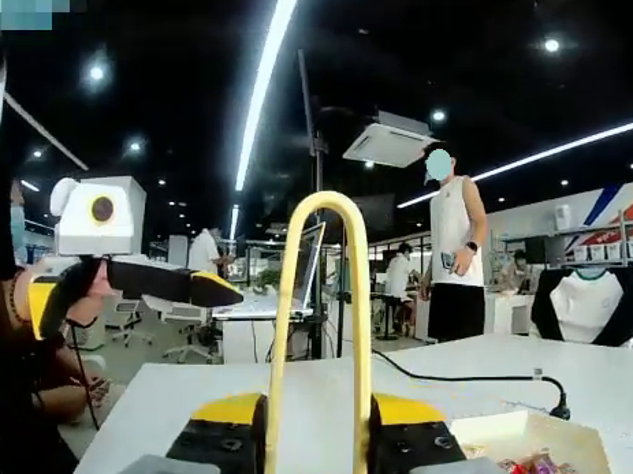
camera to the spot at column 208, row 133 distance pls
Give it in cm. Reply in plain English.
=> The spot at column 208, row 133 has a depth from the camera of 353.7 cm.
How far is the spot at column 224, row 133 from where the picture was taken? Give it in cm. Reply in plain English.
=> Seen from the camera, the spot at column 224, row 133 lies at a depth of 356.4 cm.
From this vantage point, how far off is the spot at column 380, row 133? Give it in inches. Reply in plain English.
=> The depth of the spot at column 380, row 133 is 116.3 in.
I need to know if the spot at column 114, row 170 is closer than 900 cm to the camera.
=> Yes
